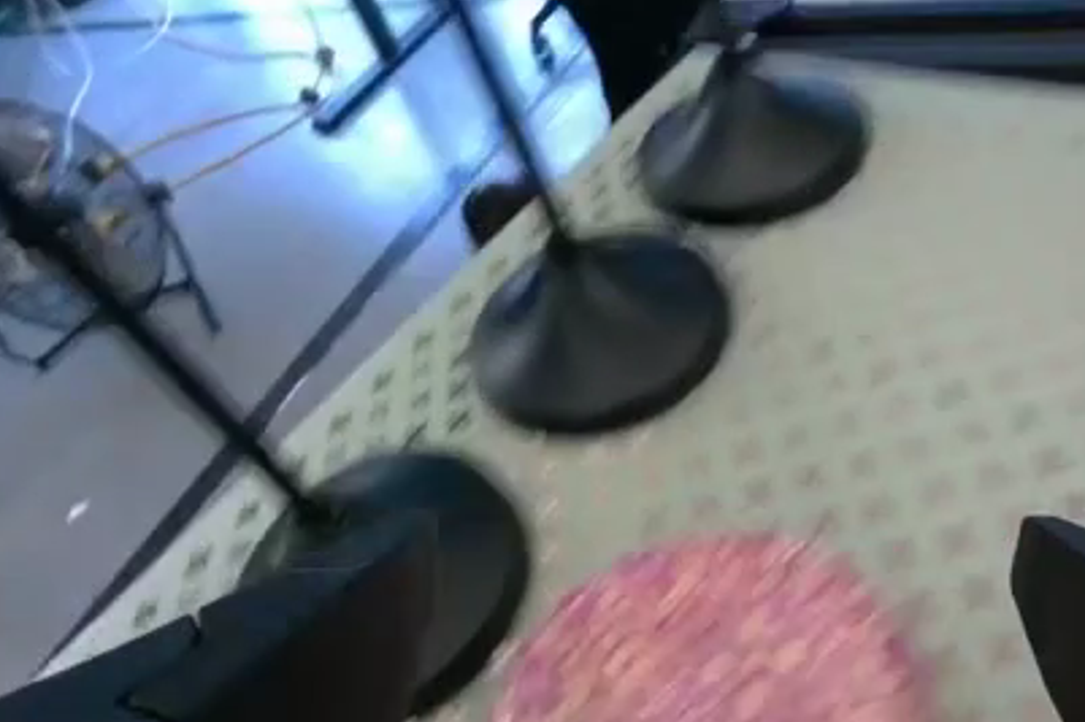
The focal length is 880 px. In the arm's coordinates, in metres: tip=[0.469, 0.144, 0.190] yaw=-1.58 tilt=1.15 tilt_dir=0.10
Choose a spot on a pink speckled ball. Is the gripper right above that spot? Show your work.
Pink speckled ball: at (712, 688)
Going straight down, the gripper lands at: (745, 619)
Gap right in the picture ≈ -0.005 m
Gap up in the picture ≈ -0.009 m
Picture right, in the arm's axes = (cos(yaw), sin(yaw)) = (cos(-1.58), sin(-1.58)) = (-0.009, -1.000)
Picture up, in the arm's axes = (-sin(yaw), cos(yaw)) = (1.000, -0.009)
Move = gap right · picture right + gap up · picture up = -0.005 · (-0.009, -1.000) + (-0.009) · (1.000, -0.009) = (-0.009, 0.005) m
Goal = tip + move = (0.469, 0.144) + (-0.009, 0.005) = (0.460, 0.149) m
Length of the move = √((-0.009)² + 0.005²) = 0.010 m
Lined up (within 0.02 m)? 0.010 < 0.02, so yes
